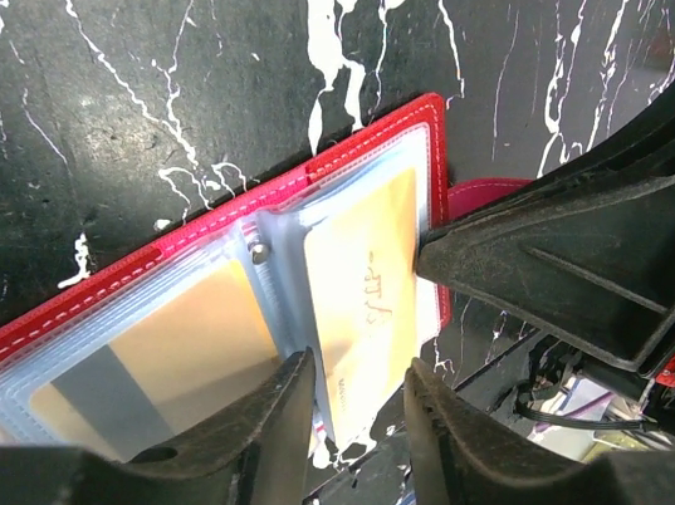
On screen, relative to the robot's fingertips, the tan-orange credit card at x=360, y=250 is higher.
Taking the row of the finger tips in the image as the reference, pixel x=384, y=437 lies below it.
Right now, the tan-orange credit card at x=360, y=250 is 0.035 m from the gripper tips.
